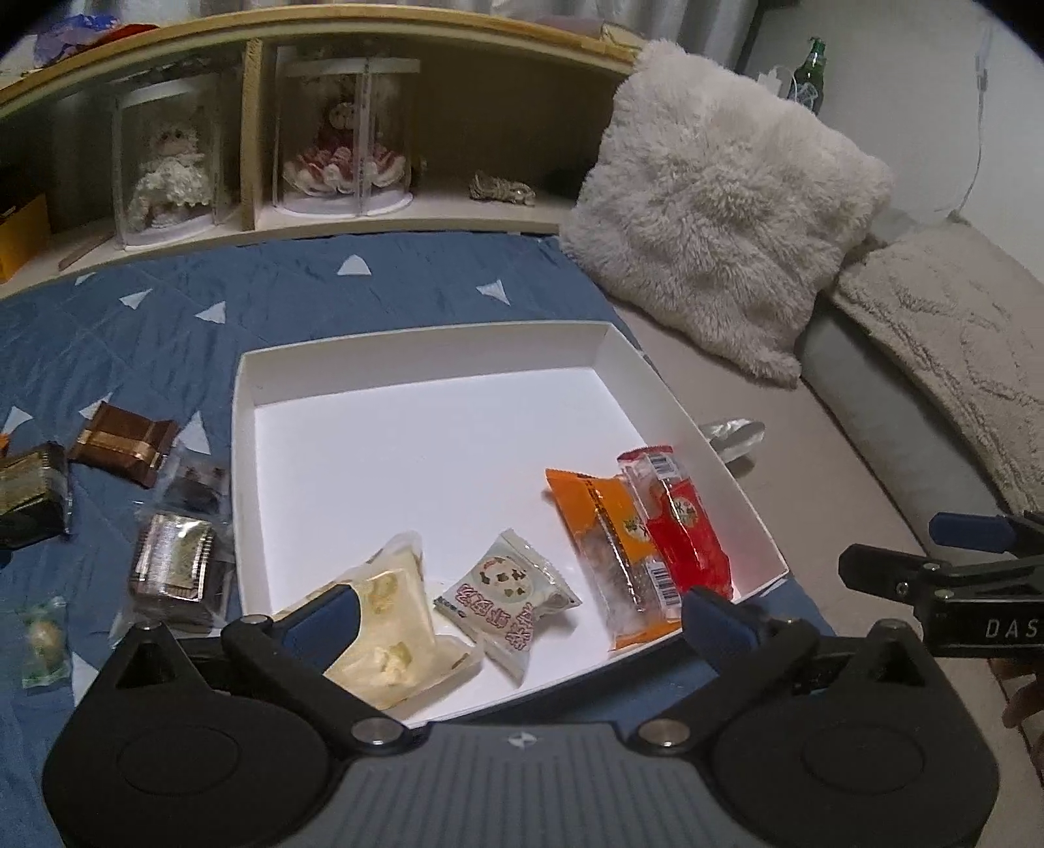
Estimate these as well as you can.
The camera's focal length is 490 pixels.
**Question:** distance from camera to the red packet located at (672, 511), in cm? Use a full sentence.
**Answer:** The red packet located at (672, 511) has a depth from the camera of 31.8 centimetres.

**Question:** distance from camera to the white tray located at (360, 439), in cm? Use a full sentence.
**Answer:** The white tray located at (360, 439) has a depth from the camera of 34.0 centimetres.

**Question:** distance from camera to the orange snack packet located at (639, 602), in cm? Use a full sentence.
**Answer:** The orange snack packet located at (639, 602) has a depth from the camera of 27.8 centimetres.

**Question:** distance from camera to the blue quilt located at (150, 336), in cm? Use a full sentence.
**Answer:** The blue quilt located at (150, 336) has a depth from the camera of 33.9 centimetres.

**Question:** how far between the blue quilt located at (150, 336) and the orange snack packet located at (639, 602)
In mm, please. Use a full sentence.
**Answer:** The blue quilt located at (150, 336) and the orange snack packet located at (639, 602) sit about 463 millimetres from each other.

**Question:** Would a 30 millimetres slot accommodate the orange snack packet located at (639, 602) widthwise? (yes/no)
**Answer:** no

